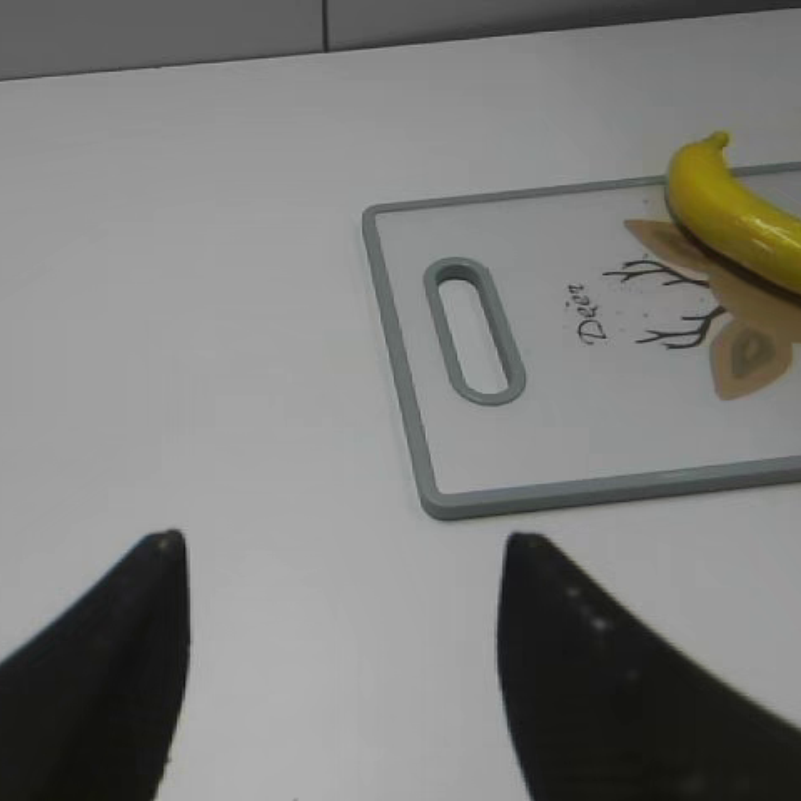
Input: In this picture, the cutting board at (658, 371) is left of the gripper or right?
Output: Right, I think.
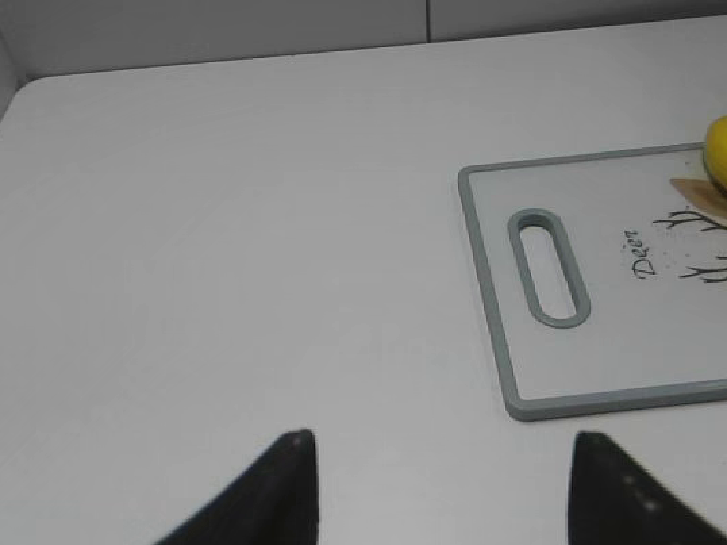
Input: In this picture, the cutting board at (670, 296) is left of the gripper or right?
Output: Right, I think.
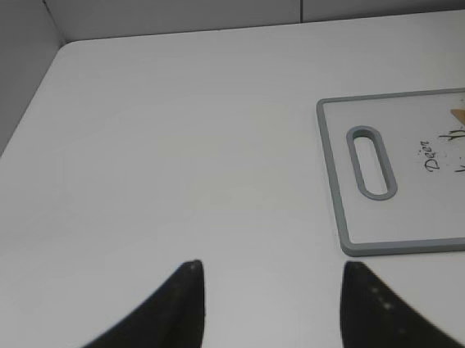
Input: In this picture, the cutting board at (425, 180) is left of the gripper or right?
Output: Right, I think.
